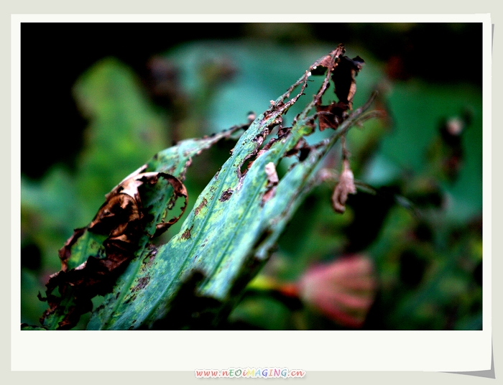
range the dried curled leaf tip near (343, 188) to the damaged leaf with holes near (228, 225) = 82 millimetres
camera-to-damaged leaf with holes near (228, 225) distance = 417 millimetres
the spot at (31, 230) camera distance = 653 millimetres
depth at the dried curled leaf tip near (343, 188) = 446 millimetres
